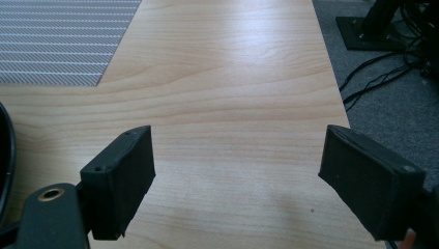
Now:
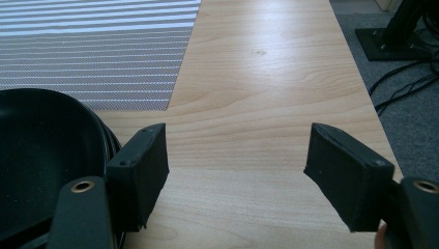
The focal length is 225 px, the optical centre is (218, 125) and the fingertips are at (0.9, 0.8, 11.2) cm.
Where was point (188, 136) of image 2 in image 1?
[118, 118]
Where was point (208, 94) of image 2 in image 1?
[150, 69]
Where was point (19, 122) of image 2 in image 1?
out of view
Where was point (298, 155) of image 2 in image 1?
[247, 143]
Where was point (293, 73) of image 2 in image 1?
[252, 47]
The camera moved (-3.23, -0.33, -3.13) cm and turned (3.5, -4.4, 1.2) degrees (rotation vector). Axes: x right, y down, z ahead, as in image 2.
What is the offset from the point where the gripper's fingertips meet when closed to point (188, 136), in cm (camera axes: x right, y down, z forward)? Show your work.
Match in image 1: (118, 118)
Lens distortion: small
With the camera's turn undone = (118, 118) rotated by (-3.5, 4.4, -1.2) degrees = (138, 134)
Disparity in x = 138 − 188 = -50 px
Pixels from centre = 138 − 218 = -80 px
Depth = (focal length × move right − pixels from centre × move ahead) ÷ disparity = (225 × (-3.23) − (-80) × (-3.13)) ÷ (-50) = (-726.75 − 250.4) ÷ (-50) = -977.15 ÷ (-50) = 19.5 cm
Right of the camera = (x − centre x) × depth ÷ focal length = (188 − 218) × 19.5 ÷ 225 = -2.6 cm
Down from the camera = (y − centre y) × depth ÷ focal length = (136 − 125) × 19.5 ÷ 225 = 1.0 cm
Offset = (right, down, depth) − fingertips = (-2.6, 1.0, 19.5) − (0.9, 0.8, 11.2) = (-3.5, 0.2, 8.3) cm
If I closed now, would that point be between the fingertips? no
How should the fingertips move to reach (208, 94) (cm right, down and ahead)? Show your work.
Match in image 1: (150, 69)
Lens distortion: small
With the camera's turn undone = (150, 69) rotated by (-3.5, 4.4, -1.2) degrees = (168, 86)
Disparity in x = 168 − 208 = -40 px
Pixels from centre = 168 − 218 = -50 px
Depth = (focal length × move right − pixels from centre × move ahead) ÷ disparity = (225 × (-3.23) − (-50) × (-3.13)) ÷ (-40) = (-726.75 − 156.5) ÷ (-40) = -883.25 ÷ (-40) = 22.1 cm
Right of the camera = (x − centre x) × depth ÷ focal length = (208 − 218) × 22.1 ÷ 225 = -1.0 cm
Down from the camera = (y − centre y) × depth ÷ focal length = (94 − 125) × 22.1 ÷ 225 = -3.0 cm
Offset = (right, down, depth) − fingertips = (-1.0, -3.0, 22.1) − (0.9, 0.8, 11.2) = (-1.9, -3.8, 10.9) cm
If I closed now, would that point be between the fingertips? no
